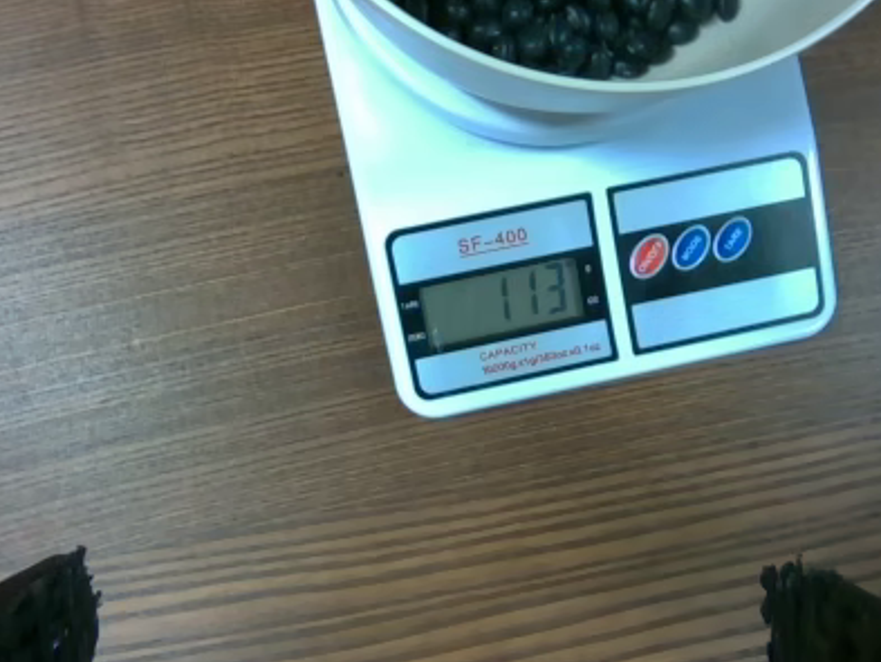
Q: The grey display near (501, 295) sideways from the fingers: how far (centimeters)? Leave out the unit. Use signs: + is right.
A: +1.7
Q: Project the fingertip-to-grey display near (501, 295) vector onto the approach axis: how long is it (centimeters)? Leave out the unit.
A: 14.7
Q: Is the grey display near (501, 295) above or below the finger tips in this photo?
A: above
